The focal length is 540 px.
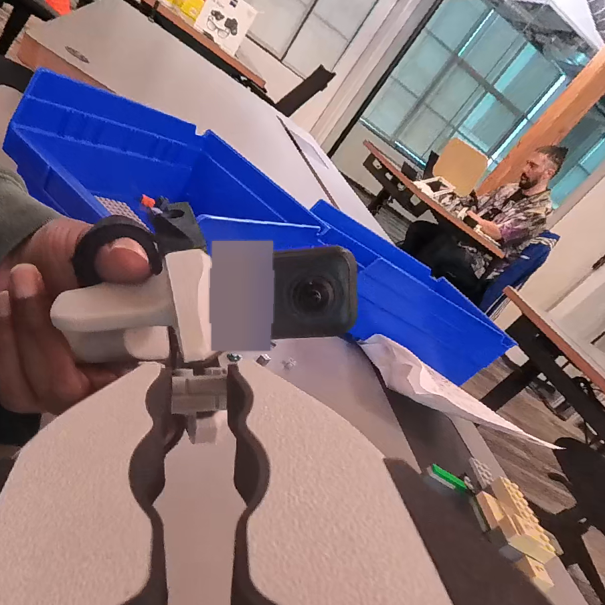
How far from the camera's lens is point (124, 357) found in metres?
0.208

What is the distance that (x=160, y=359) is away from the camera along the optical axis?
0.650 feet

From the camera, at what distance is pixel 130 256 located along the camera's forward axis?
18.5 centimetres

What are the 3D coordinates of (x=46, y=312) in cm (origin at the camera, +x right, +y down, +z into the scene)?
(-10.6, 0.4, 20.8)

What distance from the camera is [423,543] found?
0.078 metres

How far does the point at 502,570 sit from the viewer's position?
75mm

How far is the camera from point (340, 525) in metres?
0.079

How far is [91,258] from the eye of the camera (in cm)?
19.0

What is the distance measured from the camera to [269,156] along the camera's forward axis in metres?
1.240

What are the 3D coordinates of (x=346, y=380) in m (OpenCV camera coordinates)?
(0.045, 0.096, 0.643)

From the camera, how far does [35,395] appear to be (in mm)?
205
